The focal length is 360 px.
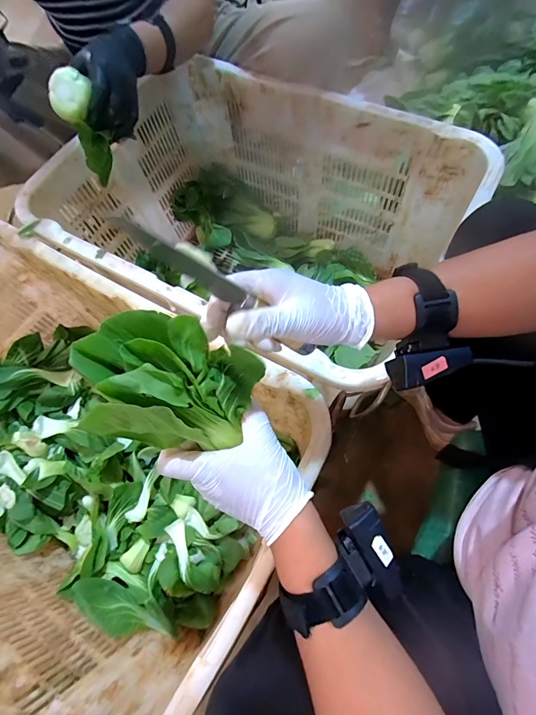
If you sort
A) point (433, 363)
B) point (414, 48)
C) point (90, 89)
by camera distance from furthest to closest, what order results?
point (414, 48)
point (90, 89)
point (433, 363)

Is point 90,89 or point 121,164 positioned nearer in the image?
point 90,89

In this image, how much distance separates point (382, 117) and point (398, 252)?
0.919ft

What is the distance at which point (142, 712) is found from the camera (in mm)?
436

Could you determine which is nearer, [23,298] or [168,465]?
[168,465]

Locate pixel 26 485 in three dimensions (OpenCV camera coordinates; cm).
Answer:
(-41.5, 21.9, 62.5)

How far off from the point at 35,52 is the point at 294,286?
2.399ft

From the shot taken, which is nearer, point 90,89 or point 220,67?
point 90,89

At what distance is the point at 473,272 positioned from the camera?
307mm

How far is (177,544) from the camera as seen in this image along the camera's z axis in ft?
2.129

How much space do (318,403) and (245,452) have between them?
6.07 inches

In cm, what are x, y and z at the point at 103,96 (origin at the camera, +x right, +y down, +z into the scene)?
(-21.6, -34.2, 47.5)

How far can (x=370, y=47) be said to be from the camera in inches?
41.04

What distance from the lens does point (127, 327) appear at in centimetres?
27.7

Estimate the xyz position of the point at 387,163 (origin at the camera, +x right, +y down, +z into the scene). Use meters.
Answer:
(0.216, -0.349, 0.652)

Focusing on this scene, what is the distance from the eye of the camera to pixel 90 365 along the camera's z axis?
260 millimetres

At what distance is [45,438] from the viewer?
0.681m

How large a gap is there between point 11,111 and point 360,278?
0.629 metres

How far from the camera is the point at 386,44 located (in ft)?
3.358

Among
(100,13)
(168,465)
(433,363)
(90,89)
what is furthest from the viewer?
(100,13)

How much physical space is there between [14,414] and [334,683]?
2.290 feet

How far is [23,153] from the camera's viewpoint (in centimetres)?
68.5

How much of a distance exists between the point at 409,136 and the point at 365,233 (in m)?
0.249
